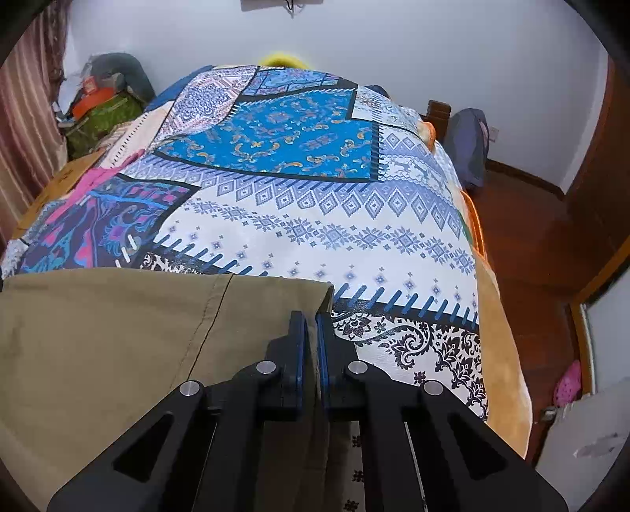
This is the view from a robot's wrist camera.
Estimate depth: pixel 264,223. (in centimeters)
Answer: About 16.7 centimeters
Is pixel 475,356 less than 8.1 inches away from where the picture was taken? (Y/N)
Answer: Y
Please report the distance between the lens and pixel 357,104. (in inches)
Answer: About 11.3 inches
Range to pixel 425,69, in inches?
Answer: About 33.2 inches
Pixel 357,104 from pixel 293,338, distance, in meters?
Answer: About 0.329 meters
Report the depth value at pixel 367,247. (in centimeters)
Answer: About 14.9 centimeters
